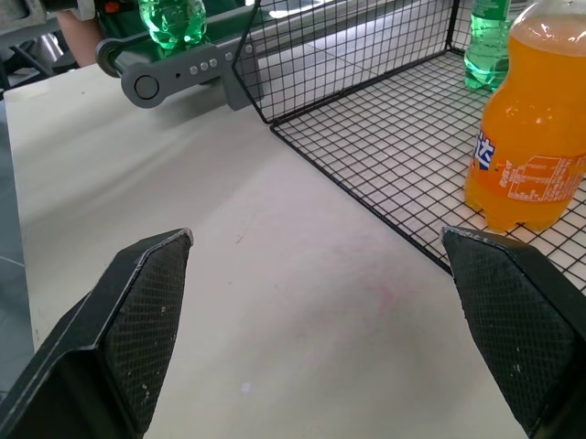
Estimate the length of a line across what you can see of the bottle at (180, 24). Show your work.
True span ≈ 5.9 cm
Opposite edges: (145, 24), (205, 24)
Span in pixels = 205 − 145 = 60 px
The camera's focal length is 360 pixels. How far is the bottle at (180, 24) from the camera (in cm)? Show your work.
Depth = focal length × true span / span in pixels = 360 × 5.9 / 60 = 35.4 cm
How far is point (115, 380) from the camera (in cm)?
6.0
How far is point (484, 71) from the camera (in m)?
0.354
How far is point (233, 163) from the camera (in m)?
0.335
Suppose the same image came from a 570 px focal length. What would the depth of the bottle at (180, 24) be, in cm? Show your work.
Depth = focal length × true span / span in pixels = 570 × 5.9 / 60 = 56.0 cm
